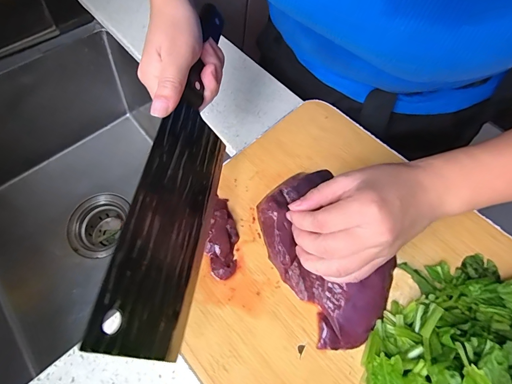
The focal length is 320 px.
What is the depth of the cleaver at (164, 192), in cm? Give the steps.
Edge pixels: (200, 59), (99, 354)
Physical span ≈ 25.4 cm
Span in pixels = sqrt((200 - 99)^2 + (354 - 59)^2) = 312 px
Distance = focal length * physical span / span in pixels = 320 * 25.4 / 312 = 26.1 cm
